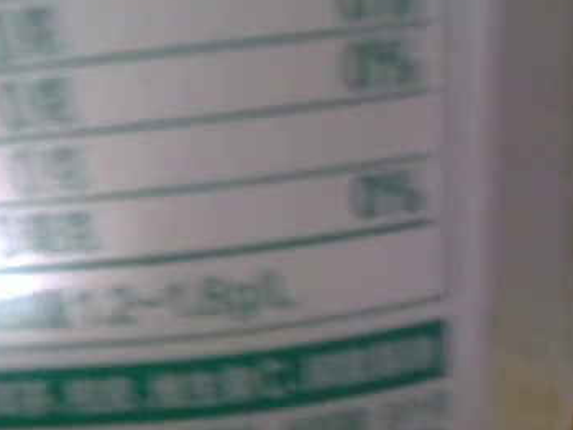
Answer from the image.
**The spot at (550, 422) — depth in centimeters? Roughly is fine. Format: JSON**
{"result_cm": 11}

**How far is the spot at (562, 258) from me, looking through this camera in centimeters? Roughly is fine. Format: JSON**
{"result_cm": 10}

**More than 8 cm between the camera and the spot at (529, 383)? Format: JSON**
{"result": true}

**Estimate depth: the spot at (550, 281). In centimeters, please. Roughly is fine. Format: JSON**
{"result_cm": 10}

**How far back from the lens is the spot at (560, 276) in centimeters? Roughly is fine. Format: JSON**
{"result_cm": 10}

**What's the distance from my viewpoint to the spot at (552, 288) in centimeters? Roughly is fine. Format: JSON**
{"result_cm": 10}

